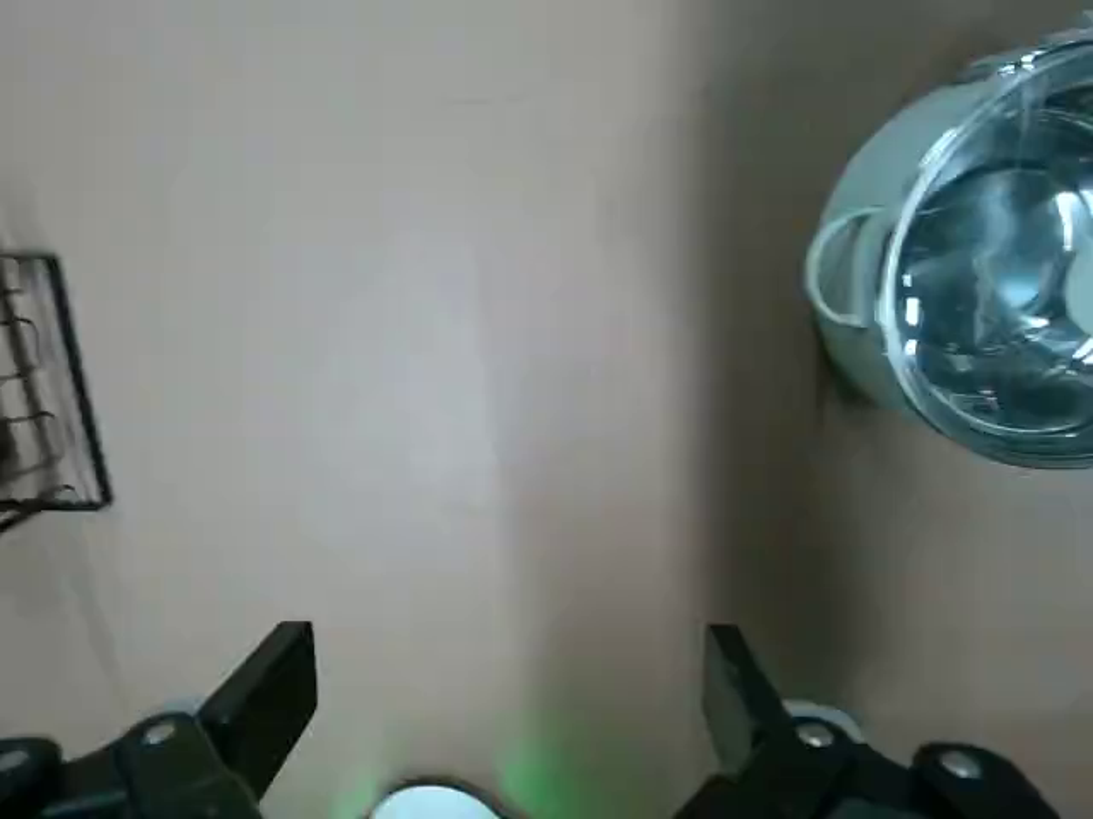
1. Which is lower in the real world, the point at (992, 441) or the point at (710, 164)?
Of the point at (992, 441) and the point at (710, 164), the point at (710, 164) is lower.
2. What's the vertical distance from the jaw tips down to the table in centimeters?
The tool tip's height over the table is 40.3 cm.
